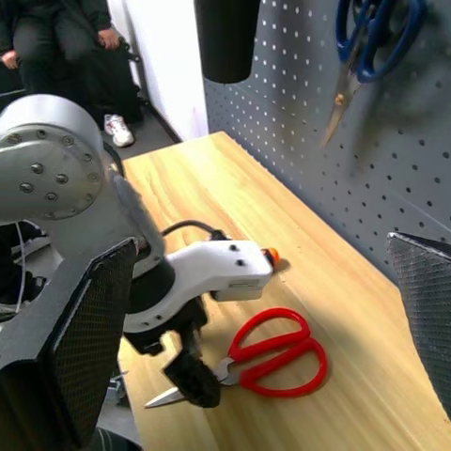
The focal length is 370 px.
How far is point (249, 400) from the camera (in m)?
0.324
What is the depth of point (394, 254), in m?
0.101
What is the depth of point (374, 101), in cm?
34.9
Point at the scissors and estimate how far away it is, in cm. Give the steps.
Pixel: (303, 343)
Opposite edges: (237, 334), (320, 386)
Apparent size = sqrt((320 - 237)**2 + (386 - 334)**2) = 98 px
Physical size ~ 9.1 cm
Depth = focal length * physical size / apparent size = 370 * 9.1 / 98 = 34.4 cm
